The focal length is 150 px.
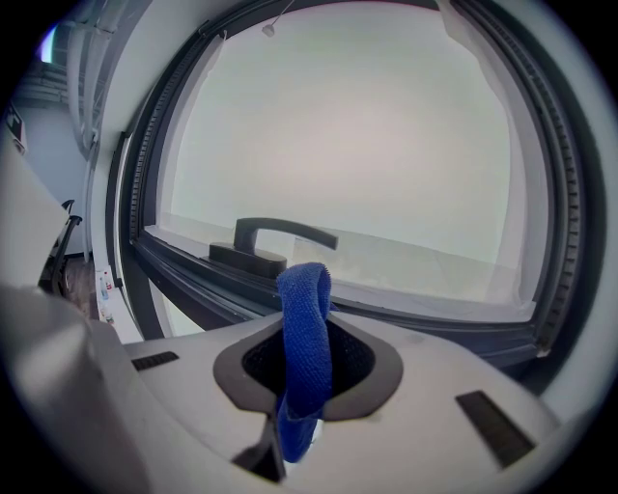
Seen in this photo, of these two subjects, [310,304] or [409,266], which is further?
[409,266]

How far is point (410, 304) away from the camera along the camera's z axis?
0.125 meters

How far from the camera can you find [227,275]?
5.81 inches

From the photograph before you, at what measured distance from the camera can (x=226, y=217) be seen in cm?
21.6

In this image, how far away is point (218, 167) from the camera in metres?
0.215

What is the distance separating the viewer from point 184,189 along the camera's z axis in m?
0.254

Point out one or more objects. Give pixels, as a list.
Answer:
- blue cloth (305, 323)

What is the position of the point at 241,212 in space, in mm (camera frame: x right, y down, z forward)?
(-104, -45, 205)

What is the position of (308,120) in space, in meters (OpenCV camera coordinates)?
(-0.004, -0.164, 0.161)

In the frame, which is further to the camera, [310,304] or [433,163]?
[433,163]

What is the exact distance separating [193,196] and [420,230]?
15.08 inches

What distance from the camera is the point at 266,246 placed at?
195 mm

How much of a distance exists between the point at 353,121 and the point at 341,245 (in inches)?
6.11

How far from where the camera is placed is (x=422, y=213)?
13.5cm

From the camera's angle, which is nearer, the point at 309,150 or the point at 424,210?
the point at 424,210

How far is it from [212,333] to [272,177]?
0.185 meters

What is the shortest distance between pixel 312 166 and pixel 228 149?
164 millimetres

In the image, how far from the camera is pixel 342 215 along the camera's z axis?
16.2cm
